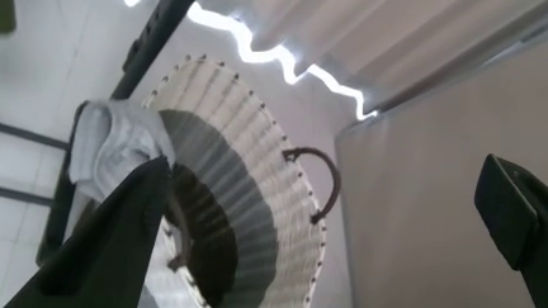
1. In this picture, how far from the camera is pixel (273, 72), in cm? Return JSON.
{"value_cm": 153.6}
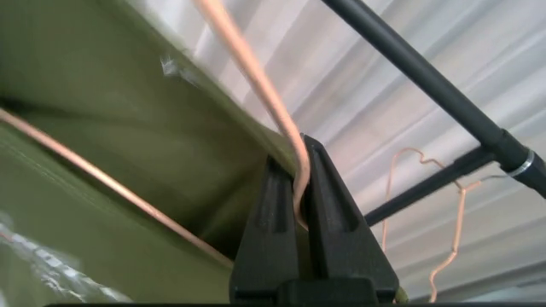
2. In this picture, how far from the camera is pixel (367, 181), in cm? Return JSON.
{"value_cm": 121.8}
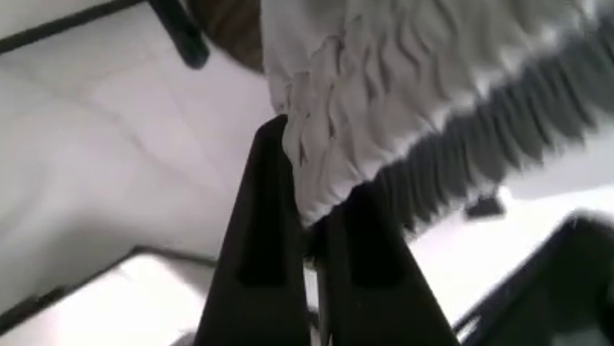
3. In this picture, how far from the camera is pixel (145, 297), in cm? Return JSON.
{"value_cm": 43.5}
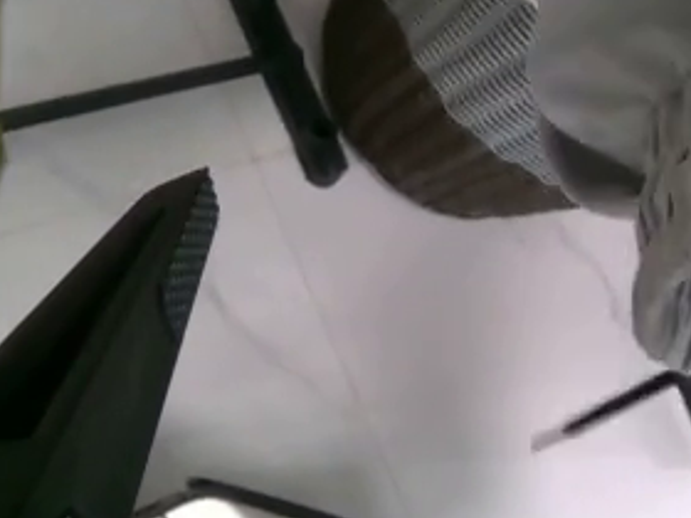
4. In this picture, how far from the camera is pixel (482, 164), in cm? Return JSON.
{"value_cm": 78.0}
